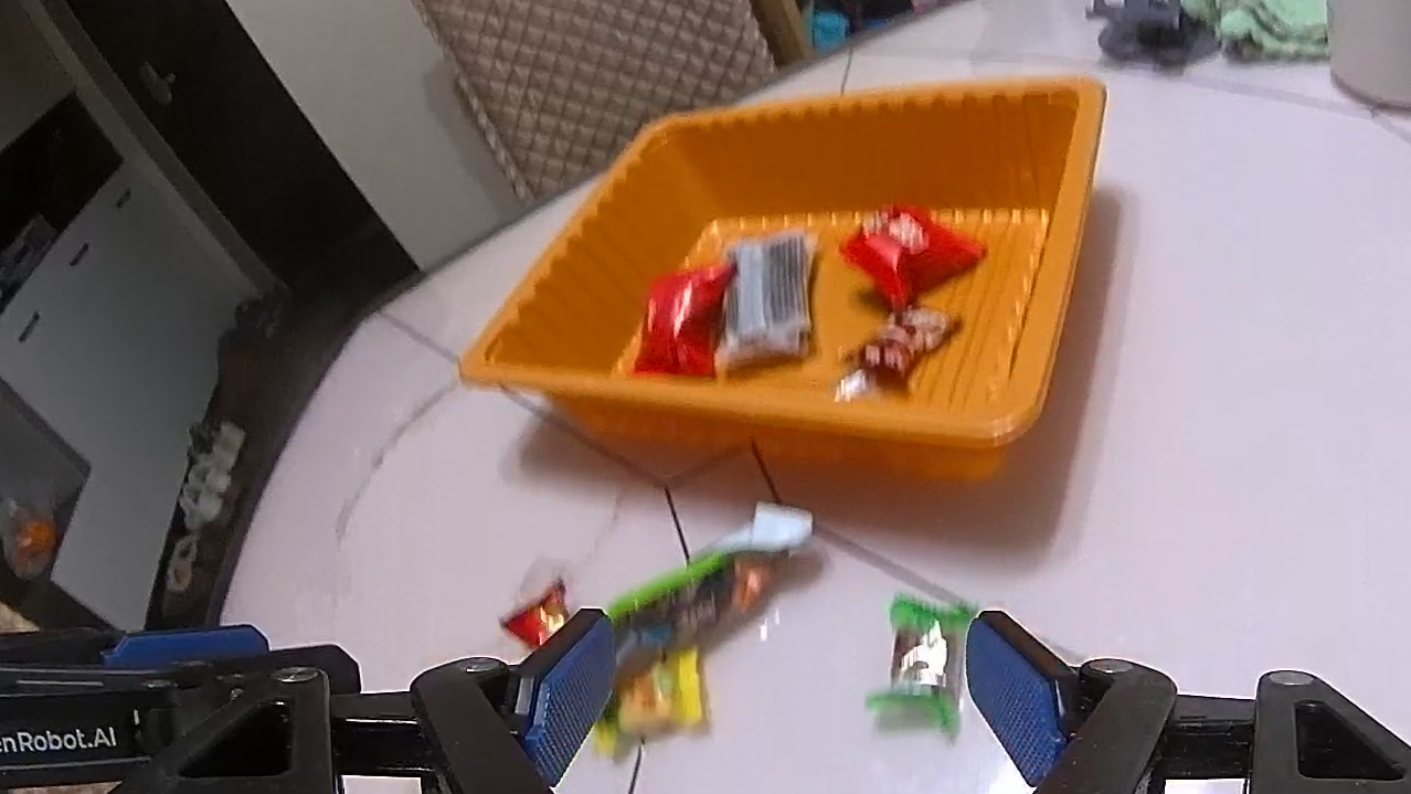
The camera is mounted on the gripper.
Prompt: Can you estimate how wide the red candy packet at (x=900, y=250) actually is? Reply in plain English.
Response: The red candy packet at (x=900, y=250) measures 0.048 m across.

